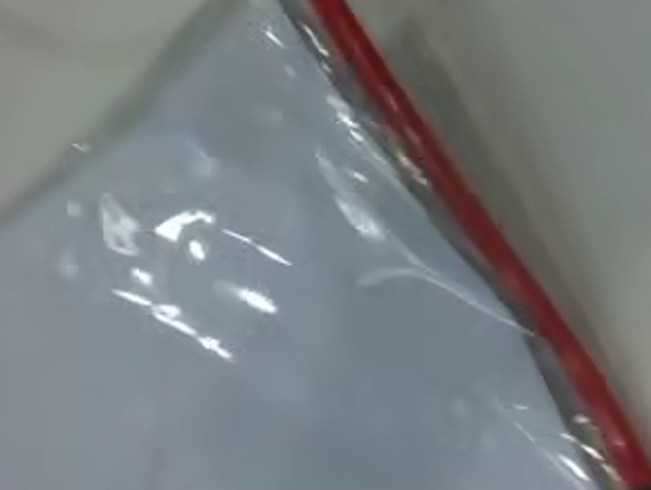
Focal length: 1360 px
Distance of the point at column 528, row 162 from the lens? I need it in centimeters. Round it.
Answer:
37cm
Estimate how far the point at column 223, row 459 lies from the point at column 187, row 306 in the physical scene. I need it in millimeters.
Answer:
53mm
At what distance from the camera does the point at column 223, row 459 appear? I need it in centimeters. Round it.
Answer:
45cm
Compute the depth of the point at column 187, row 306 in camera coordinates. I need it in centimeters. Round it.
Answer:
46cm
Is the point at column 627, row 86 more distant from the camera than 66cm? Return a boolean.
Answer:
false
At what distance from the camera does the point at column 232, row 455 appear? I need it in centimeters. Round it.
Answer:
44cm
